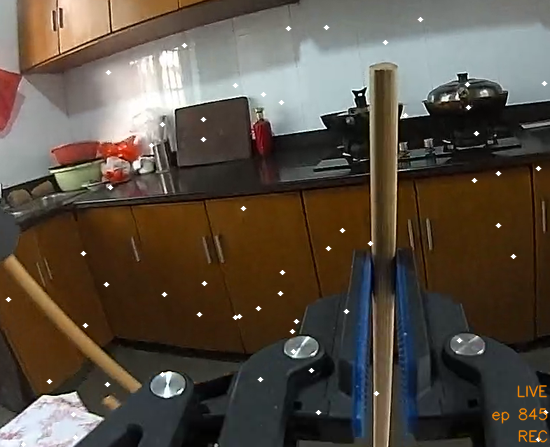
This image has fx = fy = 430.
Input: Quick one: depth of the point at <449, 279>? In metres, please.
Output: Approx. 1.37 meters.
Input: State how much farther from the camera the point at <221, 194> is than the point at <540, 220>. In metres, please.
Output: Approx. 0.37 meters.
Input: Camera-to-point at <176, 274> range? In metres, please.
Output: Approx. 1.76 meters.
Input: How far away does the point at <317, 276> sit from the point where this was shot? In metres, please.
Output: Approx. 1.53 meters.
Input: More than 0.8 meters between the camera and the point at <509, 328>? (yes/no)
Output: Yes.
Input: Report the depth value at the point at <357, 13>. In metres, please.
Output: Approx. 1.72 meters.
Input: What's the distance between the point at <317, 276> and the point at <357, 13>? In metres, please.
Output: Approx. 1.14 meters.
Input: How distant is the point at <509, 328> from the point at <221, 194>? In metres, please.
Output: Approx. 1.14 meters.
